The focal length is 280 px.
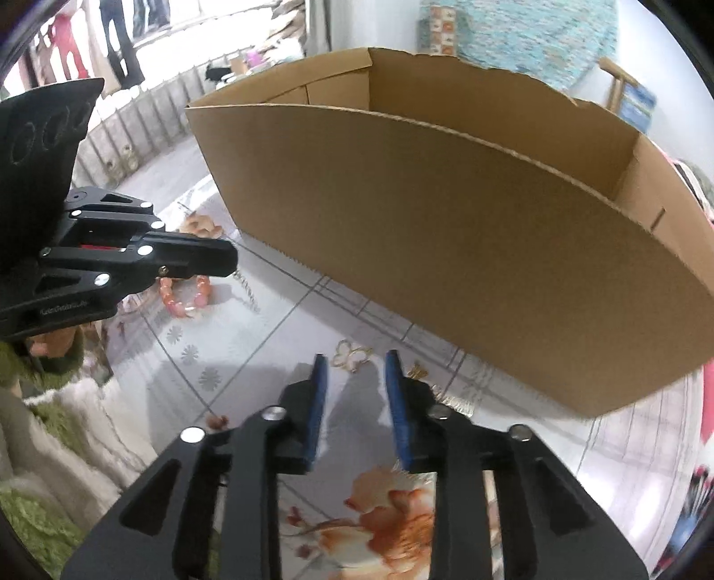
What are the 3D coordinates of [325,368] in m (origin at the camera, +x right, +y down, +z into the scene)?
(-0.013, 0.032, 0.117)

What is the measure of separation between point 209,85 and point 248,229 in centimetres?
245.8

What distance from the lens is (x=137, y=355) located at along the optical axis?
156 mm

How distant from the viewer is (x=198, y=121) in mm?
119

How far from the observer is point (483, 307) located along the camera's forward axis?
0.104 metres

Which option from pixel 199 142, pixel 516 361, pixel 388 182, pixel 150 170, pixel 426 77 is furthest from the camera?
pixel 150 170

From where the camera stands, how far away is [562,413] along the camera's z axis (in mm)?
113

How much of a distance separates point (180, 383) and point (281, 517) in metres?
0.103

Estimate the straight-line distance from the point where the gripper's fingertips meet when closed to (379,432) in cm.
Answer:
3.5

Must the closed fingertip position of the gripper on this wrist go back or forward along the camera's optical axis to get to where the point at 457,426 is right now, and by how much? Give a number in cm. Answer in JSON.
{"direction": "back", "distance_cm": 5.8}

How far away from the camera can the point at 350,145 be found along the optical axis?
8.0 centimetres

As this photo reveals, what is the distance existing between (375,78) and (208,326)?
0.300 metres

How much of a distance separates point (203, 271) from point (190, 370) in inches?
2.74

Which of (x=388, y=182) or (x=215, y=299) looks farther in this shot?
(x=215, y=299)

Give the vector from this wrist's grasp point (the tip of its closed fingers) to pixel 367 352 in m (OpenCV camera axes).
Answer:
(0.006, -0.005, 0.021)

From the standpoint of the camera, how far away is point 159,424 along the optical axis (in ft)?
0.422

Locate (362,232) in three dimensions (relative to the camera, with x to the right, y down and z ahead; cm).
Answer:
(0.4, -2.7, 11.7)

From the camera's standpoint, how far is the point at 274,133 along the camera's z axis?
95 millimetres

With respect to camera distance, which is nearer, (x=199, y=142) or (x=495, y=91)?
(x=199, y=142)

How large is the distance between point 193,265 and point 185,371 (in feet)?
0.248

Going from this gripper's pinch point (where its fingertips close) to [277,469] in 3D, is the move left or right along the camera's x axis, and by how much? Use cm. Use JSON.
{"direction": "left", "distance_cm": 2.3}

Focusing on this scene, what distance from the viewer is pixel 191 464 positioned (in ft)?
0.177

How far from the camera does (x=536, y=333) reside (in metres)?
0.093

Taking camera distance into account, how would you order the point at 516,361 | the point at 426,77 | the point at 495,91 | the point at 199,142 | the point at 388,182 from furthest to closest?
the point at 426,77 → the point at 495,91 → the point at 199,142 → the point at 516,361 → the point at 388,182

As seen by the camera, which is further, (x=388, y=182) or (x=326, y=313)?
(x=326, y=313)

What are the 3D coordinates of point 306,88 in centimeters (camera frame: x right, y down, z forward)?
(-4.3, -18.6, 19.3)
